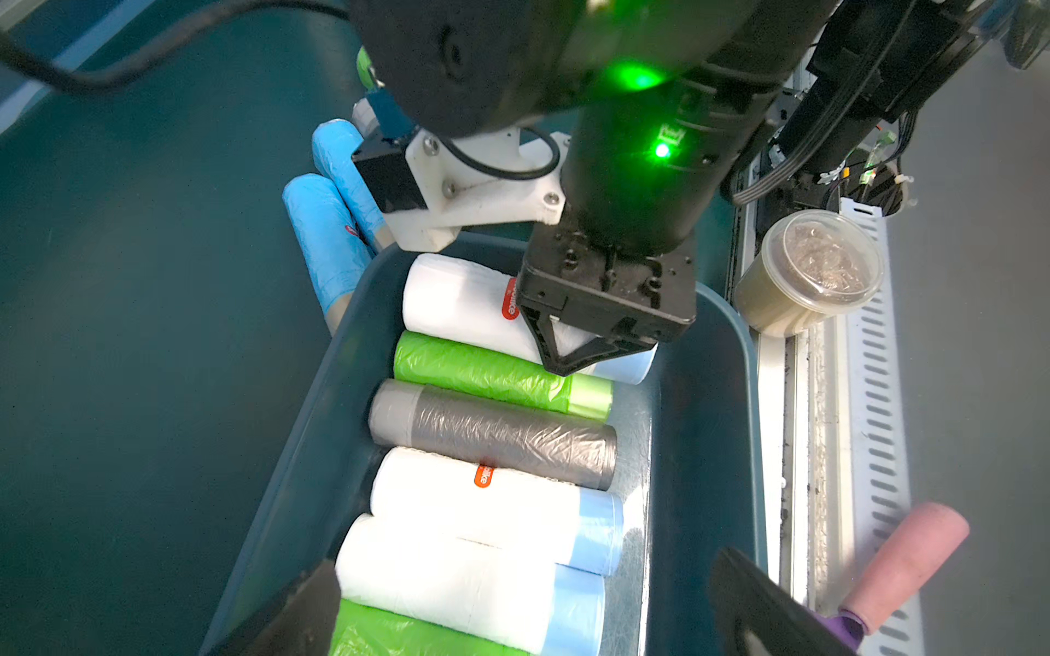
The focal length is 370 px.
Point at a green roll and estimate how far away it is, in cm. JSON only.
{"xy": [432, 361], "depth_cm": 24.7}
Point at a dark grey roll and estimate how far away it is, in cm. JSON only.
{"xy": [435, 420], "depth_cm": 23.0}
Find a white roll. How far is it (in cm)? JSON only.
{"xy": [530, 604], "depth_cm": 19.3}
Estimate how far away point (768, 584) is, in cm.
7.5
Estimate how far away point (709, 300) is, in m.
0.24
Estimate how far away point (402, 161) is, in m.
0.14
